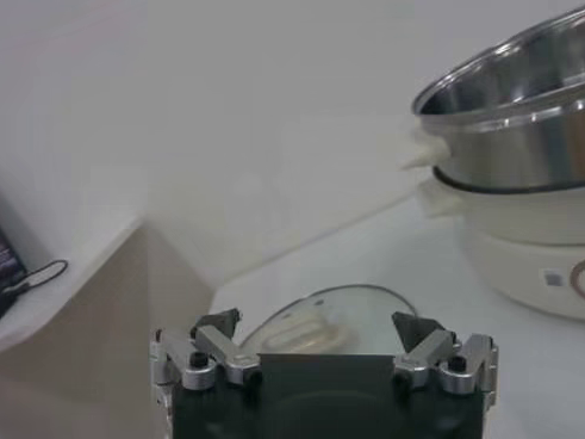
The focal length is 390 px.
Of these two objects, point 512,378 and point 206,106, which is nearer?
point 512,378

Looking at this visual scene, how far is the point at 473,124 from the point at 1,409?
121.2cm

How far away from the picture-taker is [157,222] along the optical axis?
0.783 m

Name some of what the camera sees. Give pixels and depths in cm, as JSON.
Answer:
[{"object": "cover", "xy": [318, 323], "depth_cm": 50.6}, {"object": "steamer", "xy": [562, 131], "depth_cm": 26.4}]

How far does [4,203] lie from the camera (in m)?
0.776

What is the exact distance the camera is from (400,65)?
26.10 inches

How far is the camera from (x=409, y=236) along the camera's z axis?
63.0 cm

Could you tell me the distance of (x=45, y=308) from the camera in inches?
19.45

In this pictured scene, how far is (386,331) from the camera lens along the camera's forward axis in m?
0.472

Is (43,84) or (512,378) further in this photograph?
(43,84)

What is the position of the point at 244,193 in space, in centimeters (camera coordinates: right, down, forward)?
(-9.1, -4.9, 75.8)

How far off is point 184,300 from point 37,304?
1.144 feet

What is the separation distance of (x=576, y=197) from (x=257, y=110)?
20.78 inches

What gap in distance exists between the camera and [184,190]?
2.484 feet

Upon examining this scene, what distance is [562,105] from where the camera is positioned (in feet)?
0.842

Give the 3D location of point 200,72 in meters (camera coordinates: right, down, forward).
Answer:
(-0.157, -0.252, 0.676)

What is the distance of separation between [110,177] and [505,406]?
719 millimetres

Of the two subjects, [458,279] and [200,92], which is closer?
[458,279]
